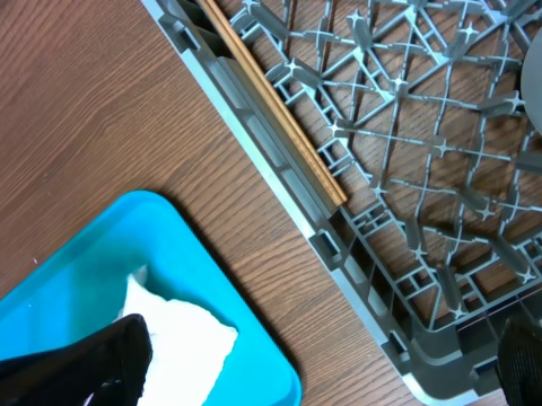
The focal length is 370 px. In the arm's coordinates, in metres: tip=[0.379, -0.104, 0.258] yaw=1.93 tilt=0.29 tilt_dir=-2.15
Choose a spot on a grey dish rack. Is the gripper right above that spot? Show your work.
Grey dish rack: at (435, 337)
Going straight down, the gripper lands at: (372, 186)
Error right in the picture ~ 0.063 m
Error up in the picture ~ -0.136 m
Picture right, in the arm's axes = (cos(yaw), sin(yaw)) = (cos(1.93), sin(1.93)) = (-0.352, 0.936)
Picture up, in the arm's axes = (-sin(yaw), cos(yaw)) = (-0.936, -0.352)
Move = error right * picture right + error up * picture up = 0.063 * (-0.352, 0.936) + (-0.136) * (-0.936, -0.352) = (0.105, 0.107) m
Target = tip + move = (0.379, -0.104) + (0.105, 0.107) = (0.484, 0.003) m
Distance to move = sqrt(0.105**2 + 0.107**2) = 0.150 m
Lined up (within 0.02 m)? 0.150 >= 0.02, so no
